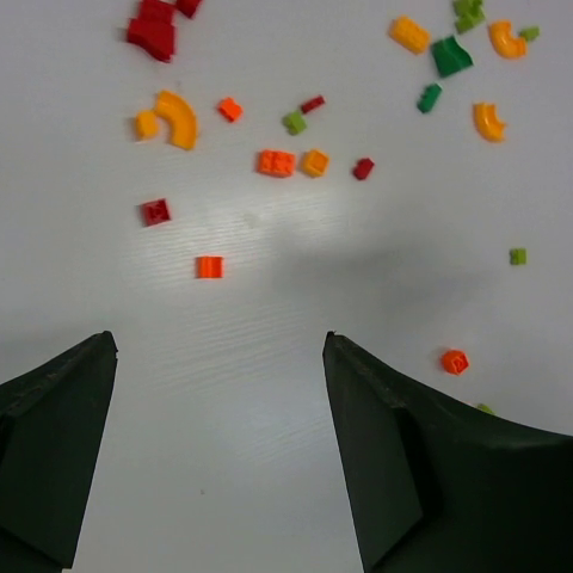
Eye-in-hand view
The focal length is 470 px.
in this photo, which way does the orange lego located at (407, 32) have to slide to end up at the curved yellow brick located at (171, 106): right or left?
=> left
Does moving the gripper forward 300 mm result in the fingertips stopping short of the curved yellow brick located at (171, 106)?
=> no
